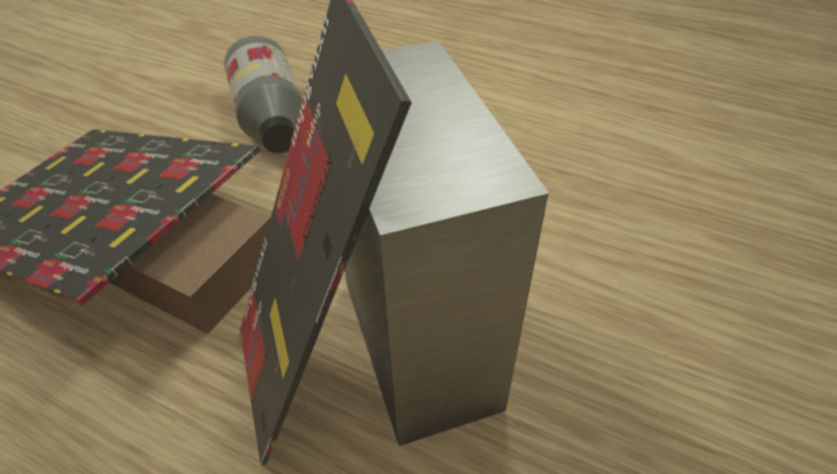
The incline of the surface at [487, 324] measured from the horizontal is 90 degrees.
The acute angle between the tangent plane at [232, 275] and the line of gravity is 0 degrees.
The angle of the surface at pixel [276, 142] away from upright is 0 degrees.
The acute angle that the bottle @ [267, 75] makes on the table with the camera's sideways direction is 70 degrees.
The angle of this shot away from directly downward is 43 degrees.
